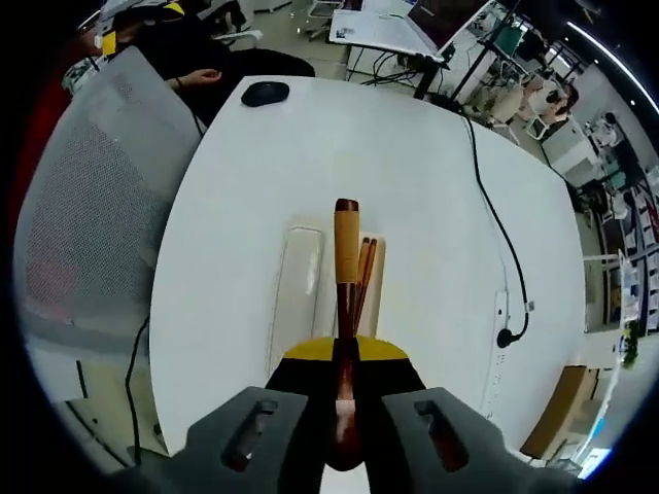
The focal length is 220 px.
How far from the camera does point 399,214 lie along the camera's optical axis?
326 mm

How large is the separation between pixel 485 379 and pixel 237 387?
40.5 centimetres

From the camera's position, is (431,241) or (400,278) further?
(431,241)

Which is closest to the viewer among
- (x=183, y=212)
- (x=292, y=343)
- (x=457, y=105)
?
(x=292, y=343)

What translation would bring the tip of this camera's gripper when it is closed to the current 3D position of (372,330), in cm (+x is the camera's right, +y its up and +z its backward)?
(2.8, -5.9, -12.9)

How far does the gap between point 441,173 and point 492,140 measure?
0.932 ft

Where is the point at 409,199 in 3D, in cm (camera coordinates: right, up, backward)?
(11.1, 6.7, -33.8)

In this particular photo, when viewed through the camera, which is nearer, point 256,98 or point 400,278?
point 400,278

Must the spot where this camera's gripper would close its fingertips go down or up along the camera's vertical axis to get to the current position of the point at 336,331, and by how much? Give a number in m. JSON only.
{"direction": "down", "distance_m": 0.063}

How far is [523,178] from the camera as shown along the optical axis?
0.429 meters

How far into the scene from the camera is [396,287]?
29.3 cm

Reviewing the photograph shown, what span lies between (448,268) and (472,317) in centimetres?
9.7

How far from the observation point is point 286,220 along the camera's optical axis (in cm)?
29.8

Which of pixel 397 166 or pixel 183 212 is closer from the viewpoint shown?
pixel 183 212

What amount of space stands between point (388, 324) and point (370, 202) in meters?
0.181

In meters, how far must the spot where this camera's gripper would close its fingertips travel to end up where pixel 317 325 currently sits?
0.151

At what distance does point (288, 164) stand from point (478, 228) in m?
0.352

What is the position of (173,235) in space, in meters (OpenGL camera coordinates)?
(-0.259, 0.008, -0.264)

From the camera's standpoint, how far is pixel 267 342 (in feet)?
0.811

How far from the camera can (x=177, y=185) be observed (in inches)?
12.04

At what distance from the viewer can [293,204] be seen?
0.306m

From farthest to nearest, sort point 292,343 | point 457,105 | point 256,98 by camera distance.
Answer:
point 457,105 > point 256,98 > point 292,343

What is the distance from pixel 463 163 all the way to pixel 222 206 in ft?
1.517

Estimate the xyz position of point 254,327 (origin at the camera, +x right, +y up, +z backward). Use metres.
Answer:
(-0.111, -0.113, -0.250)

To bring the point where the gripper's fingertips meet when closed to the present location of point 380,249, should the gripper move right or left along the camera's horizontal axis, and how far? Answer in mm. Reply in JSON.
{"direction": "right", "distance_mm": 41}

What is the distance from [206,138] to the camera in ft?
1.053

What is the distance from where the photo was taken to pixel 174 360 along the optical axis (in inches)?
8.29
